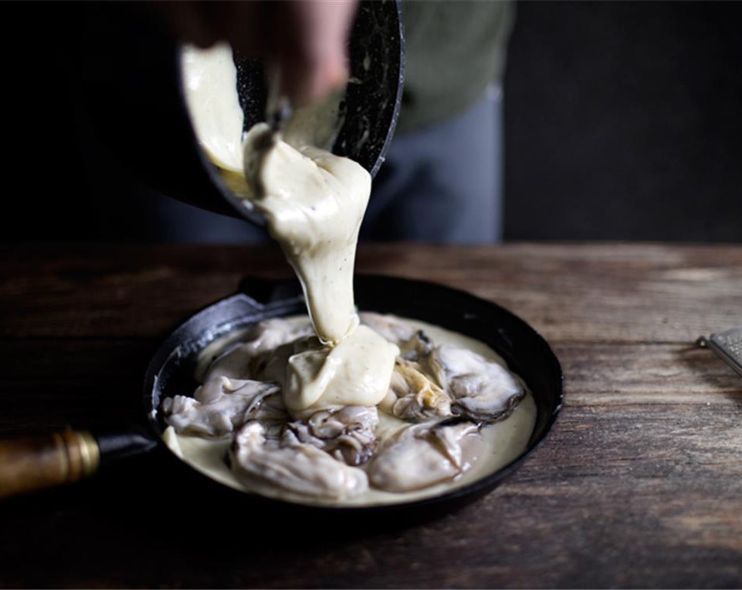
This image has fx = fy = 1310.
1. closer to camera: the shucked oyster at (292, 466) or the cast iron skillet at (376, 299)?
The shucked oyster.
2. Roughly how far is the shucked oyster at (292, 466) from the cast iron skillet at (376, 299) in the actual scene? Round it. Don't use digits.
Twenty-two centimetres.
